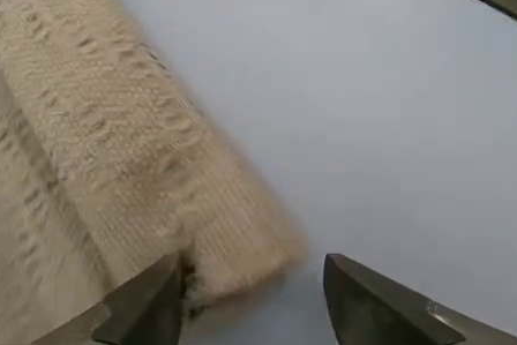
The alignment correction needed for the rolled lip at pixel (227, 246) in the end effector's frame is 0.8 cm to the left and 0.7 cm up.
